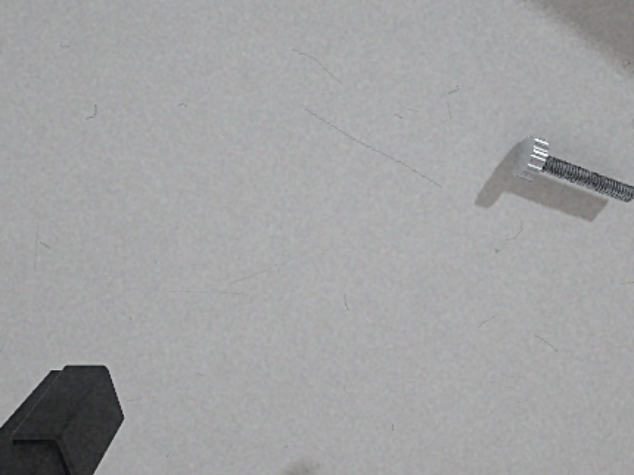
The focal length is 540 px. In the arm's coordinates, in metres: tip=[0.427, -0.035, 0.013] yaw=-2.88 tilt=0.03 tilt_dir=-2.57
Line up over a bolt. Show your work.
Bolt: at (538, 160)
Going straight down, the gripper lands at: (408, 160)
Gap right in the picture ≈ 0.039 m
Gap up in the picture ≈ 0.004 m
Picture right, in the arm's axes = (cos(yaw), sin(yaw)) = (cos(-2.88), sin(-2.88)) = (-0.966, -0.259)
Picture up, in the arm's axes = (-sin(yaw), cos(yaw)) = (0.259, -0.966)
Move = gap right × picture right + gap up × picture up = 0.039 × (-0.966, -0.259) + 0.004 × (0.259, -0.966) = (-0.037, -0.014) m
Target = tip + move = (0.427, -0.035) + (-0.037, -0.014) = (0.390, -0.049) m
Length of the move = √((-0.037)² + (-0.014)²) = 0.040 m
Lined up before moving (within 0.02 m)? 0.040 ≥ 0.02, so no
